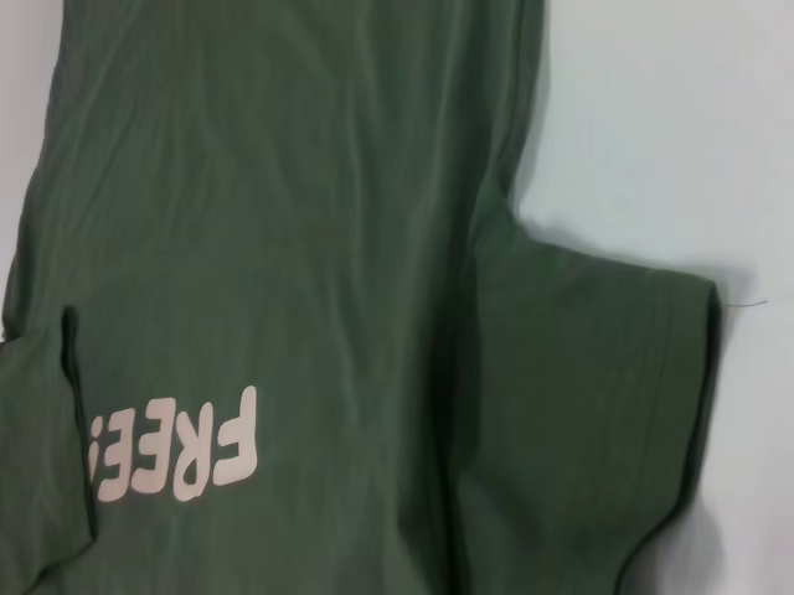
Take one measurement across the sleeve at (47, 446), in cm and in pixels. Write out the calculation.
Actual size ≈ 16.9 cm
Opposite edges: (47, 326), (47, 568)
Size in the image = 568 − 326 = 242 px
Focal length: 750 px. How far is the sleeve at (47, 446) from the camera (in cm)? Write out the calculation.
Depth = focal length × actual size ÷ size in the image = 750 × 16.9 ÷ 242 = 52.4 cm
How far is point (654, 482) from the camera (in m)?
0.233
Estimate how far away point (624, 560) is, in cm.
23.5
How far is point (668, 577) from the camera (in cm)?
22.8
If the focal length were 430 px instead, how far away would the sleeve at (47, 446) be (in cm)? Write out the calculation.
Depth = focal length × actual size ÷ size in the image = 430 × 16.9 ÷ 242 = 30.0 cm
